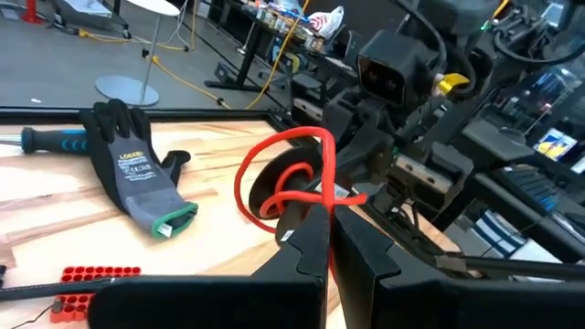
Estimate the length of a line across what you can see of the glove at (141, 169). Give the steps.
True span ~ 20.8 cm
Opposite edges: (79, 113), (192, 216)
Apparent span = sqrt((192 - 79)**2 + (216 - 113)**2) = 153 px
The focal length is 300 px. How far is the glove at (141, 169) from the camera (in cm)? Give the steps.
Depth = focal length * true span / apparent span = 300 * 20.8 / 153 = 40.8 cm
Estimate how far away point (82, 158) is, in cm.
40.4
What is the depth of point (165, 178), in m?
0.422
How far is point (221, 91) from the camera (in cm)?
300.4
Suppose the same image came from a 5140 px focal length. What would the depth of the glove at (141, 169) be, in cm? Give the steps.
Depth = focal length * true span / apparent span = 5140 * 20.8 / 153 = 698.8 cm
